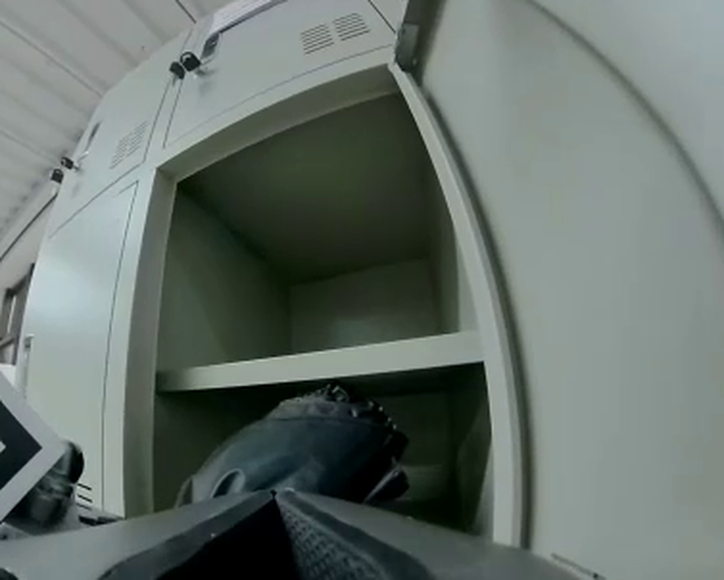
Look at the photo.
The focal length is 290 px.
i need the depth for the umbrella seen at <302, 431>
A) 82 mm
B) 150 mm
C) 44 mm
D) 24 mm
B) 150 mm
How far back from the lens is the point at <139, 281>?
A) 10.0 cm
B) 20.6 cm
B) 20.6 cm
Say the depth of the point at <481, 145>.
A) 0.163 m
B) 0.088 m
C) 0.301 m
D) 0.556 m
A) 0.163 m
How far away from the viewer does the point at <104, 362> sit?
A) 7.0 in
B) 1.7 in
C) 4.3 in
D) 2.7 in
A) 7.0 in
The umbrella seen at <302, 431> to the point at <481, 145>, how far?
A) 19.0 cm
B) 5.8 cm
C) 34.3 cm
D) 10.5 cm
A) 19.0 cm
